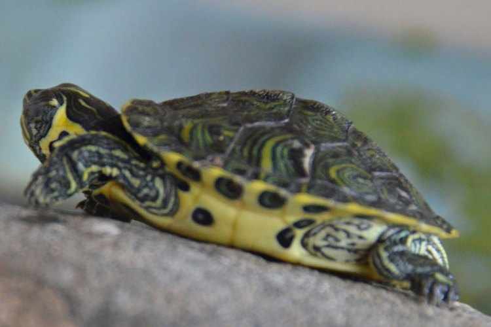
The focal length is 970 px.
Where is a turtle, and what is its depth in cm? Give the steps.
Pixel: (243, 181)
Opposite edges: (20, 119), (452, 237)
Apparent size = √((452 - 20)² + (237 - 119)²) = 448 px
Physical size ≈ 7.6 cm
Distance = focal length · physical size / apparent size = 970 · 7.6 / 448 = 16.5 cm
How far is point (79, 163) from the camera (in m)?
0.16
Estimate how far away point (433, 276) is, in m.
0.16
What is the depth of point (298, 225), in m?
0.16
